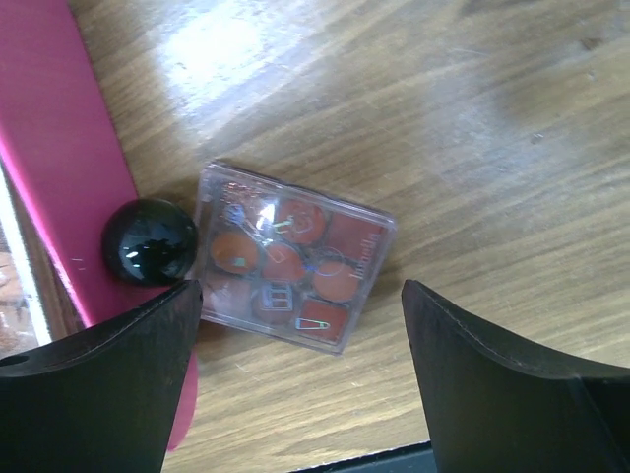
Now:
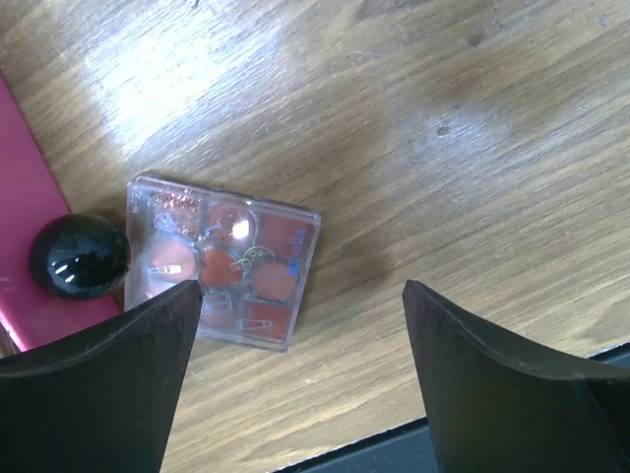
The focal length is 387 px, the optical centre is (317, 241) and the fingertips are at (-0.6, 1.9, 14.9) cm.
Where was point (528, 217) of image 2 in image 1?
[614, 238]
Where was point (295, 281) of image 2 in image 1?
[359, 284]
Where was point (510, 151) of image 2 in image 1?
[608, 167]
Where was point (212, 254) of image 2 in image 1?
[278, 250]
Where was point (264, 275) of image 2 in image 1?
[328, 275]
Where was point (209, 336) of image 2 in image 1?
[262, 331]
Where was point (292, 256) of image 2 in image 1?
[360, 259]
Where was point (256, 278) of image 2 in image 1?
[320, 278]
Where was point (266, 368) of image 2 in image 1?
[313, 367]
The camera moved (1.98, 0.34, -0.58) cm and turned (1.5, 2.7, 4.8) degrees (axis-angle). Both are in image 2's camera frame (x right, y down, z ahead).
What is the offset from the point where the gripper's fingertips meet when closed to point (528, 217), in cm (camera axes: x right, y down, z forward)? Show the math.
In image 1: (614, 238)
Lens distortion: small
Without the rotation = (614, 238) rotated by (-1.5, -2.7, -4.8) degrees = (585, 225)
Disparity in x = 585 - 528 = 57 px
Pixels from centre = 585 - 317 = 268 px
Depth = (focal length * move right - pixels from centre * move ahead) / disparity = (387 * 1.98 - 268 * (-0.58)) / 57 = (766.26 - (-155.44)) / 57 = 921.7 / 57 = 16.2 cm
Right of the camera = (x - centre x) * depth / focal length = (528 - 317) * 16.2 / 387 = 8.8 cm
Down from the camera = (y - centre y) * depth / focal length = (217 - 241) * 16.2 / 387 = -1.0 cm
From the fingertips = (right, down, depth) - fingertips = (8.8, -1.0, 16.2) - (-0.6, 1.9, 14.9) = (9.4, -2.9, 1.3) cm
Between the fingers? no
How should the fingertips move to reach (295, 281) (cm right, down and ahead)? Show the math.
In image 1: (359, 284)
Lens distortion: small
Without the rotation = (359, 284) rotated by (-1.5, -2.7, -4.8) degrees = (345, 291)
Disparity in x = 345 - 295 = 50 px
Pixels from centre = 345 - 317 = 28 px
Depth = (focal length * move right - pixels from centre * move ahead) / disparity = (387 * 1.98 - 28 * (-0.58)) / 50 = (766.26 - (-16.24)) / 50 = 782.5 / 50 = 15.7 cm
Right of the camera = (x - centre x) * depth / focal length = (295 - 317) * 15.7 / 387 = -0.9 cm
Down from the camera = (y - centre y) * depth / focal length = (281 - 241) * 15.7 / 387 = 1.6 cm
From the fingertips = (right, down, depth) - fingertips = (-0.9, 1.6, 15.7) - (-0.6, 1.9, 14.9) = (-0.3, -0.3, 0.8) cm
Between the fingers? maybe
